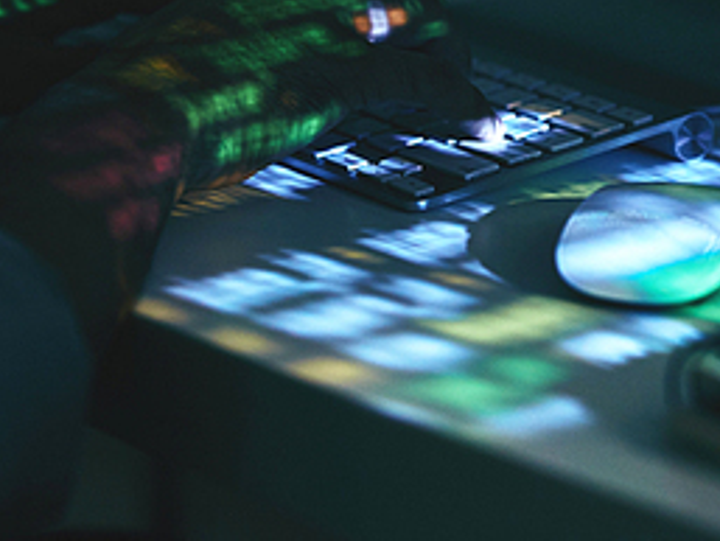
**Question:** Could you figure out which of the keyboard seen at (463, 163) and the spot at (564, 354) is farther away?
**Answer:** The keyboard seen at (463, 163).

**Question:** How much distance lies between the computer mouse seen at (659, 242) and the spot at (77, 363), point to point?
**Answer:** 17.9 cm.

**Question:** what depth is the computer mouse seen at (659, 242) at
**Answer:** 65.5 cm.

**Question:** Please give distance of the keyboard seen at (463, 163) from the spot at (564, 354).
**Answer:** 11.0 cm.

